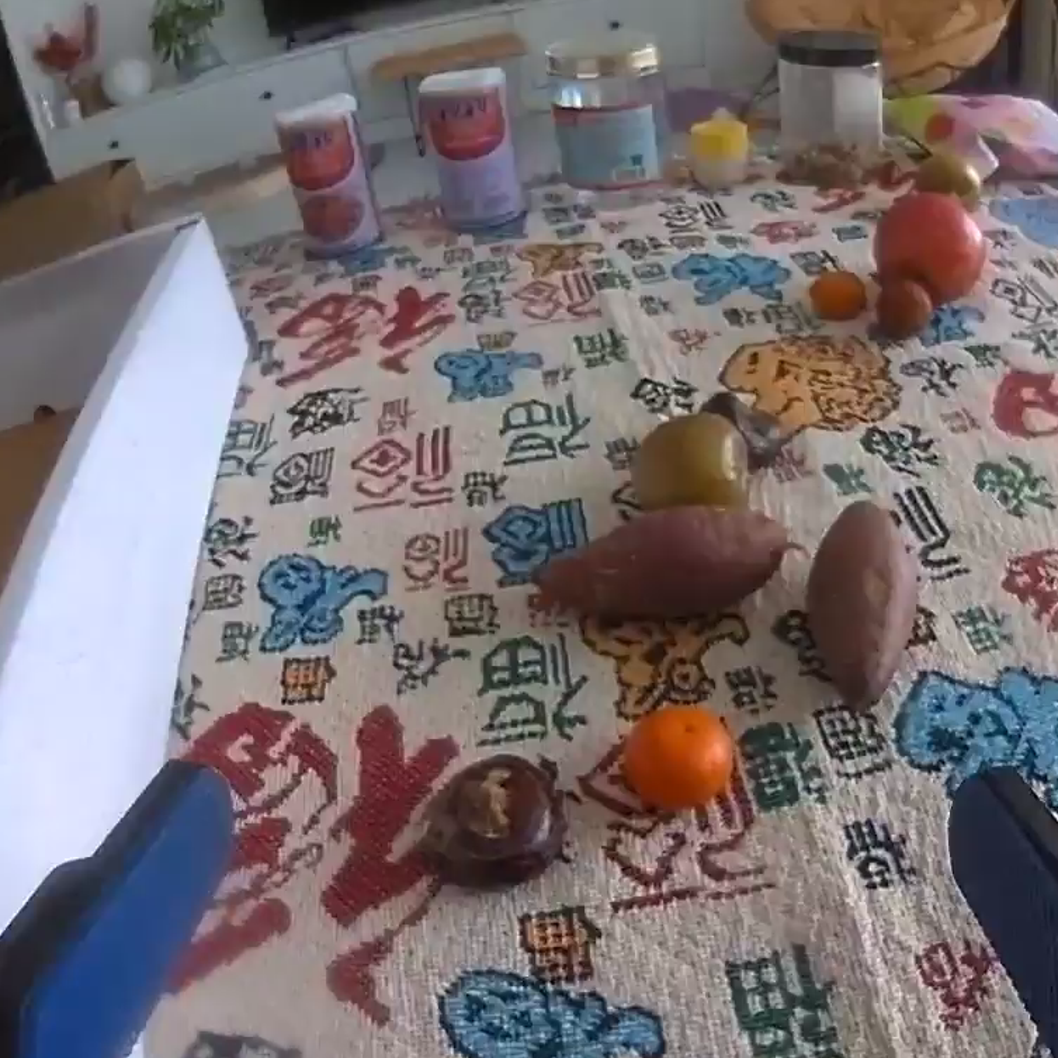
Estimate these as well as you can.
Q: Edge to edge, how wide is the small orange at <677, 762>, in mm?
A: 35 mm
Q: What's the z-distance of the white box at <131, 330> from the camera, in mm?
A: 359 mm
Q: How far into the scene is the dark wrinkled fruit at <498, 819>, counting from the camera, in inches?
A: 9.6 in
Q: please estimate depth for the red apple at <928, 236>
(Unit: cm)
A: 44.4 cm
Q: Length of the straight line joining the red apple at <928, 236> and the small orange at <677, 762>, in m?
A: 0.344 m
